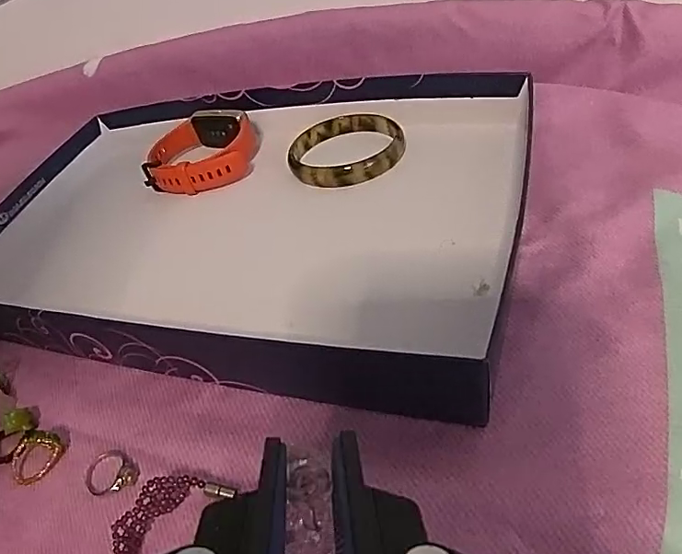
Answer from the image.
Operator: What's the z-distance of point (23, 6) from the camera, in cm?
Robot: 45.2
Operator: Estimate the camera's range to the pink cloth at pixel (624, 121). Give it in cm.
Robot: 26.1
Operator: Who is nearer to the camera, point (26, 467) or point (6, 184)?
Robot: point (26, 467)
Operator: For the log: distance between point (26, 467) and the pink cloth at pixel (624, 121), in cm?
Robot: 32.2
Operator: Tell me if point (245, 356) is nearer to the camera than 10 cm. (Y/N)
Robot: N.
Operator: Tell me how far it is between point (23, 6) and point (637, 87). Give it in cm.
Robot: 54.1
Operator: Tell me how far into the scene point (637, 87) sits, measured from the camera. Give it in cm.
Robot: 30.9
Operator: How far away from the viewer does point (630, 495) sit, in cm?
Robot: 13.4
